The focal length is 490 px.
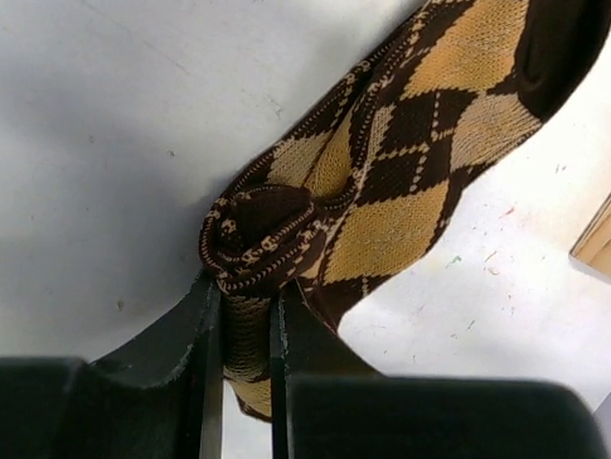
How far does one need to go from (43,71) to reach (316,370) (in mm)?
89

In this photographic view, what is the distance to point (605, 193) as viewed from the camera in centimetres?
32.1

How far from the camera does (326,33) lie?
0.476ft

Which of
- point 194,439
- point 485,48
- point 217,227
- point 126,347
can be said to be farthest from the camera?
point 485,48

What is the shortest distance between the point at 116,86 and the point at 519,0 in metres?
0.129

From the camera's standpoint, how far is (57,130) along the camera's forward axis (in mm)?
115

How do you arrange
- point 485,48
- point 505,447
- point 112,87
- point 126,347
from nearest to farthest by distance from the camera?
1. point 505,447
2. point 126,347
3. point 112,87
4. point 485,48

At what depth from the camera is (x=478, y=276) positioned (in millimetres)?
279

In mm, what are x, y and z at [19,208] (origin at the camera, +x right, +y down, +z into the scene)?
(-72, -5, 119)

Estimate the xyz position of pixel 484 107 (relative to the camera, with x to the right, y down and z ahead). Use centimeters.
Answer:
(6.5, -4.4, 18.1)

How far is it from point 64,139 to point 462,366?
290 mm

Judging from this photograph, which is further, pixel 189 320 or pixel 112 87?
pixel 112 87

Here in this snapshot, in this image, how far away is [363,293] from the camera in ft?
0.624

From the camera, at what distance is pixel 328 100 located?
153mm

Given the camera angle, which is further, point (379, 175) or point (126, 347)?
point (379, 175)

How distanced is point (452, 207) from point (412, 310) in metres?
0.082

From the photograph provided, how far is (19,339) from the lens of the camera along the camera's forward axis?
13.7cm

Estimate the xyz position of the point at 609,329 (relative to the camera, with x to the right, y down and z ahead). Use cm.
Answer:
(28.9, 9.5, 48.8)

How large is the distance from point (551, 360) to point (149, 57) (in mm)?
428

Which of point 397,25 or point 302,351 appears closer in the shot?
point 302,351

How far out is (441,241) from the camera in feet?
0.783

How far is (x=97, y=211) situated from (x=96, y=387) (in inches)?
4.08

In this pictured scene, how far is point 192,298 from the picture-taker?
111mm
